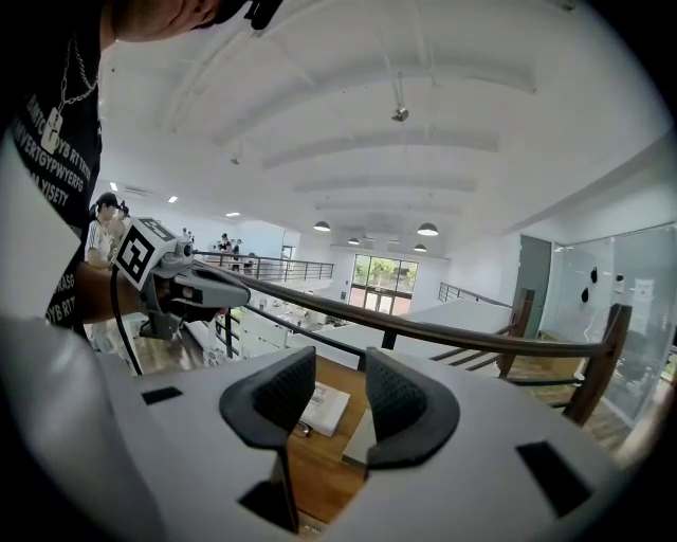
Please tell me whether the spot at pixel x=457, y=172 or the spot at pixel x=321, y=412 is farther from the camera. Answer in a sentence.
My answer is the spot at pixel x=457, y=172.
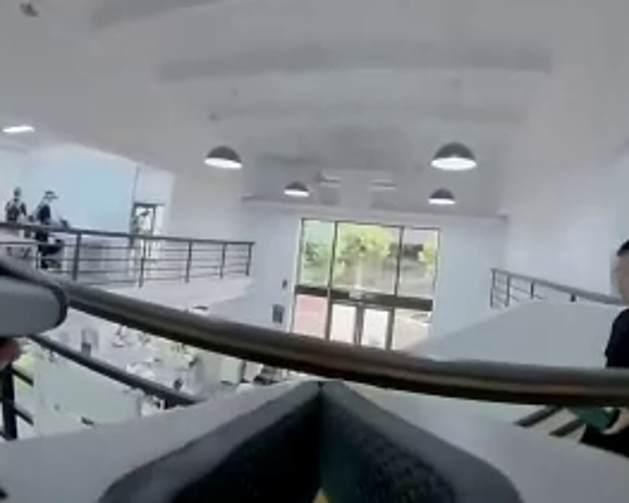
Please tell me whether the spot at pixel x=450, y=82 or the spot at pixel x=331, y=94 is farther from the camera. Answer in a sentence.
My answer is the spot at pixel x=331, y=94.
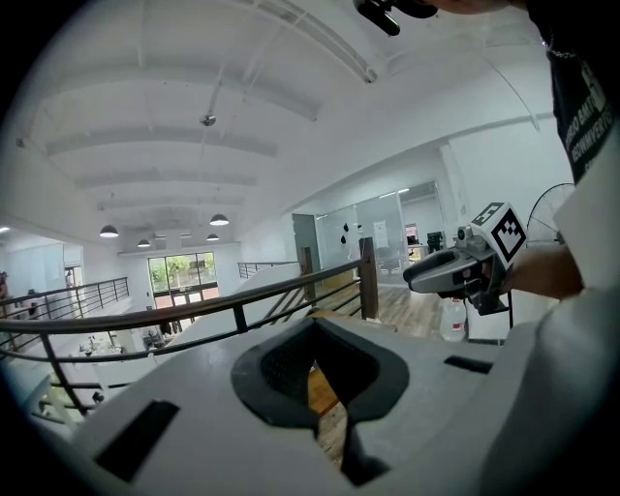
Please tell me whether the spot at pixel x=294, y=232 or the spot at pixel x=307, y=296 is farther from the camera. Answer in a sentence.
My answer is the spot at pixel x=294, y=232.
